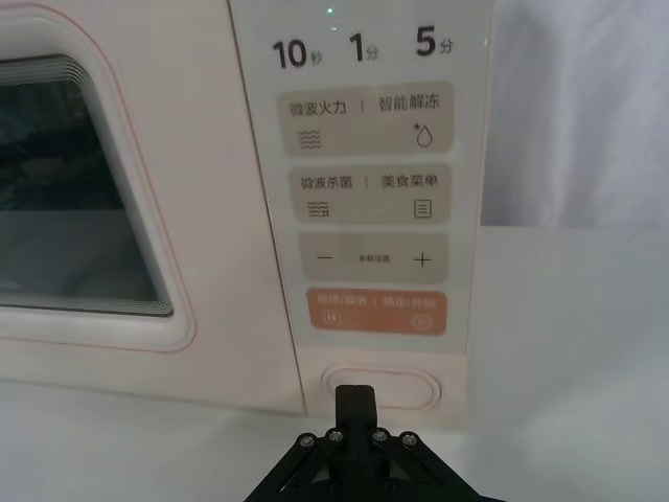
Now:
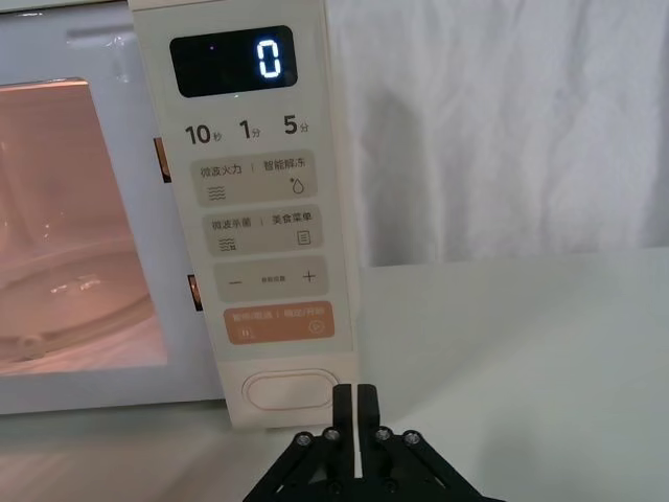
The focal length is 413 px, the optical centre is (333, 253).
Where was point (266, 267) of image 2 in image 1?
[366, 242]
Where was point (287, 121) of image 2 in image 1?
[422, 36]
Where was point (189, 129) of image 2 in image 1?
[278, 45]
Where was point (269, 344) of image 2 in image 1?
[359, 333]
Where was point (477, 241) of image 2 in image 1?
[606, 204]
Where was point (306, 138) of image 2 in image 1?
[447, 64]
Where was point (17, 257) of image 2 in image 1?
hidden
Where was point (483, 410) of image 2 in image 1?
[619, 438]
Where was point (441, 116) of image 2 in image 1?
[590, 40]
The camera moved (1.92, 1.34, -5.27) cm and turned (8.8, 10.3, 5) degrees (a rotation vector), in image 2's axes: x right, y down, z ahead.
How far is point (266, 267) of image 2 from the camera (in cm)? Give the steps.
In image 1: (366, 242)
Lens distortion: small
Without the rotation = (366, 242) rotated by (-8.8, -10.3, -5) degrees = (293, 306)
Shift in y = 306 - 267 = 39 px
Pixels from centre = 306 - 253 = 53 px
Depth = (focal length · move down - pixels from centre · move ahead) / shift = (413 · 1.34 - 53 · (-5.27)) / 39 = (553.42 - (-279.31)) / 39 = 832.73 / 39 = 21.4 cm
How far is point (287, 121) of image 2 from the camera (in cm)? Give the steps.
In image 1: (422, 36)
Lens distortion: small
Without the rotation = (422, 36) rotated by (-8.8, -10.3, -5) degrees = (328, 111)
Shift in x = 328 - 287 = 41 px
Pixels from centre = 328 - 333 = -5 px
Depth = (focal length · move right - pixels from centre · move ahead) / shift = (413 · 1.92 - (-5) · (-5.27)) / 41 = (792.96 - 26.35) / 41 = 766.61 / 41 = 18.7 cm
